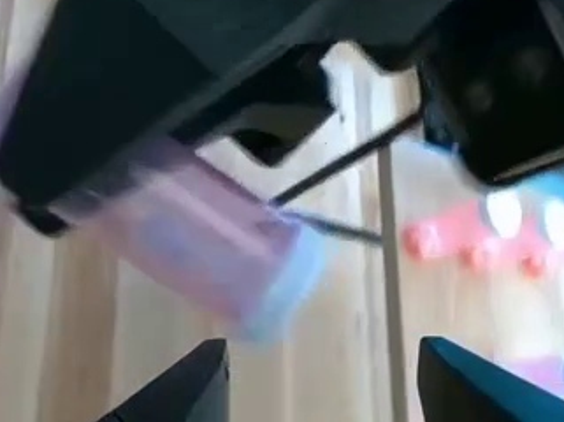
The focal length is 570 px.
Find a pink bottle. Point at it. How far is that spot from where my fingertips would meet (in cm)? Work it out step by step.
Where the fingertips would meet: at (335, 359), depth ~ 10.9 cm
Pink bottle: at (185, 224), depth ~ 11.5 cm
Forward = object depth - fingertip depth = 11.5 - 10.9 = 0.6 cm
Right of the fingertips ~ -3.0 cm
Down from the fingertips ~ -2.6 cm
Total distance = sqrt(forward**2 + right**2 + down**2) = sqrt(0.6**2 + (-3.0)**2 + (-2.6)**2) = 4.0 cm
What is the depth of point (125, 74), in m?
0.100
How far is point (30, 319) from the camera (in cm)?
35.1
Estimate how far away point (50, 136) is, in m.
0.101
